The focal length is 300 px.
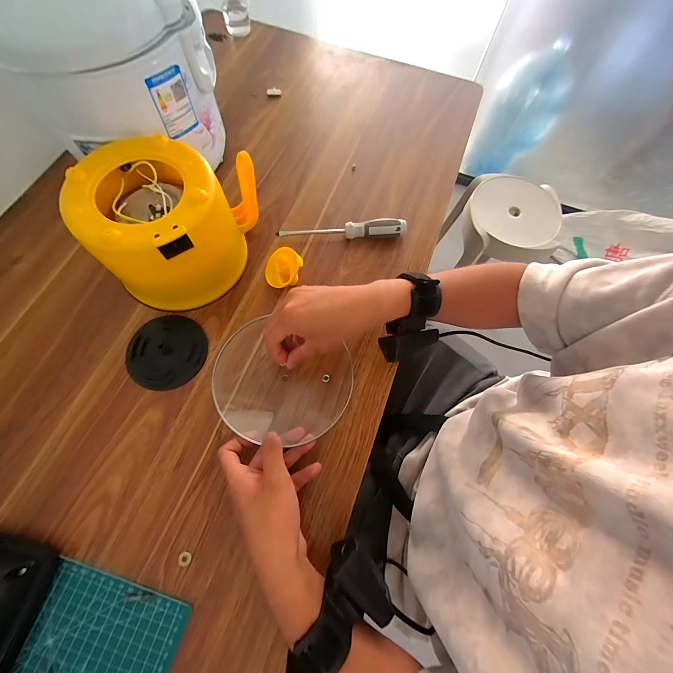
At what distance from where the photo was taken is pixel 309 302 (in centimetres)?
29.3

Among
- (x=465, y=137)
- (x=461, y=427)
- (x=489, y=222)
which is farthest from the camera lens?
(x=489, y=222)

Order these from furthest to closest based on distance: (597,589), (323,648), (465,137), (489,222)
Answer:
(489,222), (465,137), (323,648), (597,589)

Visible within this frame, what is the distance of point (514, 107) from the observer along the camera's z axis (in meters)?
1.147

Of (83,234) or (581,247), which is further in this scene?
(581,247)

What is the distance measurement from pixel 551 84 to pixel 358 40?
73.9 centimetres

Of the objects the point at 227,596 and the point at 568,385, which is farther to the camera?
the point at 227,596

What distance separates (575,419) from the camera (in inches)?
9.46

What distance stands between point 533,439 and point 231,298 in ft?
1.222

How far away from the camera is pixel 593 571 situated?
0.174m

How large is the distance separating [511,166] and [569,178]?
23.0 cm

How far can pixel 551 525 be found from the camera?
21.3cm

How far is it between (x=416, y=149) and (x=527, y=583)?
594 millimetres

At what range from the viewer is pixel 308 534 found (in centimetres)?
31.9

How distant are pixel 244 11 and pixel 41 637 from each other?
101.0cm

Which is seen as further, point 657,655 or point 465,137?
point 465,137

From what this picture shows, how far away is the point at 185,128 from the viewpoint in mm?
382

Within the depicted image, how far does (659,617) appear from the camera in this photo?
14.3 cm

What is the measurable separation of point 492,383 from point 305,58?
2.360ft

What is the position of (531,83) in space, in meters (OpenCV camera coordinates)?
(0.690, -0.895, 1.073)

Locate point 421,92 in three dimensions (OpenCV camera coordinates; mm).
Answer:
(158, -452, 564)

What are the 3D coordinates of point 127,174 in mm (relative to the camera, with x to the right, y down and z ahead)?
(-239, -185, 347)

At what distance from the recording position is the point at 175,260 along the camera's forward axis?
1.053ft
